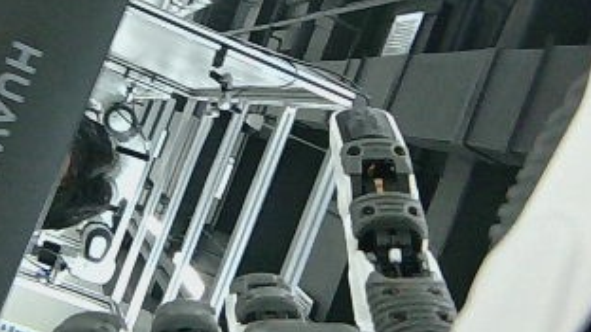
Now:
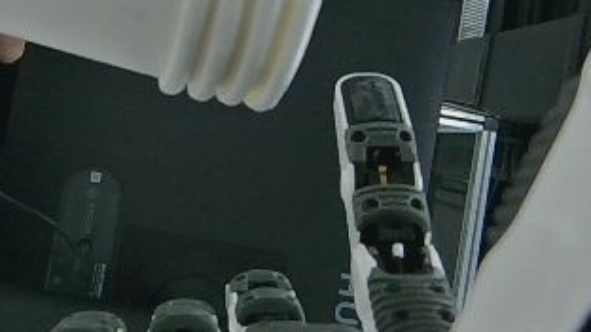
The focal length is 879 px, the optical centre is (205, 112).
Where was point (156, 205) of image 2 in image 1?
out of view
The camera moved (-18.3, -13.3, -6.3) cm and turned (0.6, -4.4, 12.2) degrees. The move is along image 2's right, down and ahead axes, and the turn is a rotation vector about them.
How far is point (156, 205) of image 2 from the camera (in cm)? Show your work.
In image 1: out of view, so can't triangulate
Estimated depth ≈ 63.9 cm
